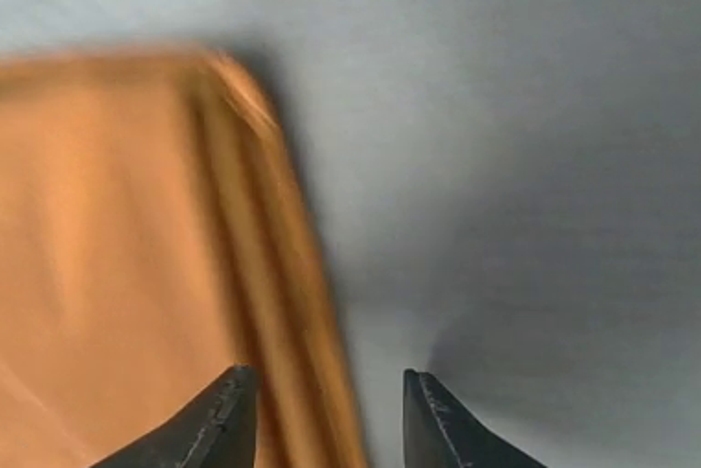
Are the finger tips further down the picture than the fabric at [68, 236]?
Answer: Yes.
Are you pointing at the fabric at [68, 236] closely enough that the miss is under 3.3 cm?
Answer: No.
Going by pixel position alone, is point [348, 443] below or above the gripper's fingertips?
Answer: Below.
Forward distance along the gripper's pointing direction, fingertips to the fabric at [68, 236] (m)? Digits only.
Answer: 0.057
